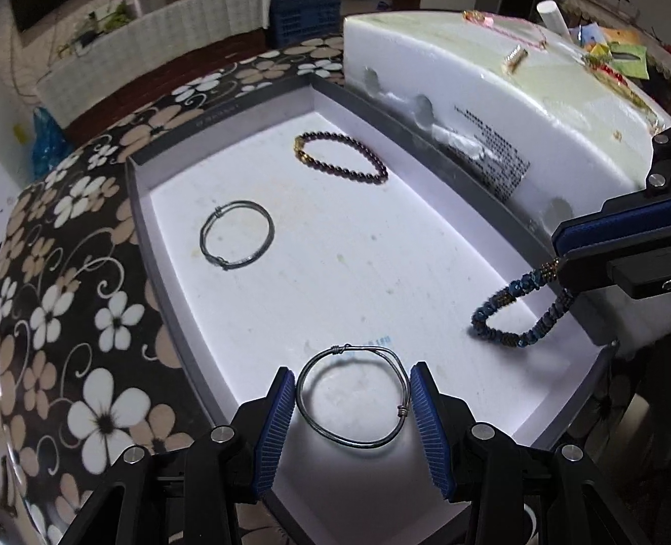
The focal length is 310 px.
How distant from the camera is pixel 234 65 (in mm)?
344

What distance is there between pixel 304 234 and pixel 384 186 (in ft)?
0.211

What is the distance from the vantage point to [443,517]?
0.104m

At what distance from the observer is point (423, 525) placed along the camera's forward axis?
10.3 centimetres

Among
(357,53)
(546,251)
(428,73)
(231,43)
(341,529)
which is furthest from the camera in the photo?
(231,43)

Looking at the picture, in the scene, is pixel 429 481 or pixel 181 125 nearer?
pixel 429 481

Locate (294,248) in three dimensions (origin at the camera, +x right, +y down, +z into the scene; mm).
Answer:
(-24, -14, 178)

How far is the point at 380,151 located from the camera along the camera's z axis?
0.693 ft

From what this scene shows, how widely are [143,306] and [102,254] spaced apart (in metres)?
0.075

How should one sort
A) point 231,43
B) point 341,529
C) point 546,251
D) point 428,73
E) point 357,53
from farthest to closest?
point 231,43 → point 357,53 → point 428,73 → point 546,251 → point 341,529

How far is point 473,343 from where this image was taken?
146 mm

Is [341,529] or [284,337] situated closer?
[341,529]

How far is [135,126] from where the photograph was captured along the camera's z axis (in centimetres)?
28.5

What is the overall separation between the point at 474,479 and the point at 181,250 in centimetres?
19.3

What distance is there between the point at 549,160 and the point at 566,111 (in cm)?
3.0

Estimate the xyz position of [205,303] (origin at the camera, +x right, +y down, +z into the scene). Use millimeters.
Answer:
(-73, 16, 164)

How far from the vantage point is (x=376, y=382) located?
0.456 ft

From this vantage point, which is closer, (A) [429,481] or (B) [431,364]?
(A) [429,481]

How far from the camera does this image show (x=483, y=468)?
0.196 feet

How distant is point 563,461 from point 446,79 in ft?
0.602

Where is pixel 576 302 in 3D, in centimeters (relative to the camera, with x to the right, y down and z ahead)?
(12.3, 1.3, 12.4)

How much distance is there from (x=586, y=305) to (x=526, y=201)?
65 millimetres

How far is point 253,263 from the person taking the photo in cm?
17.5
